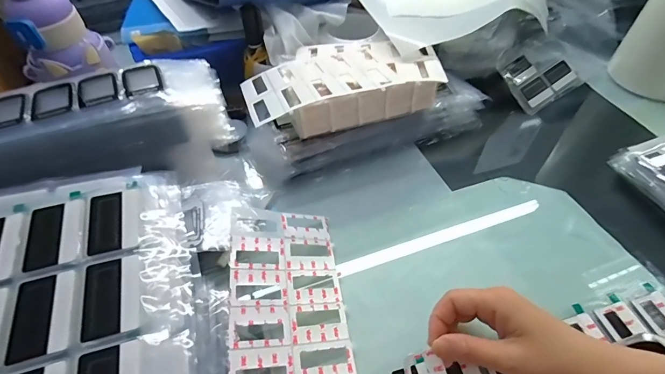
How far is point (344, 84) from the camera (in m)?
0.421
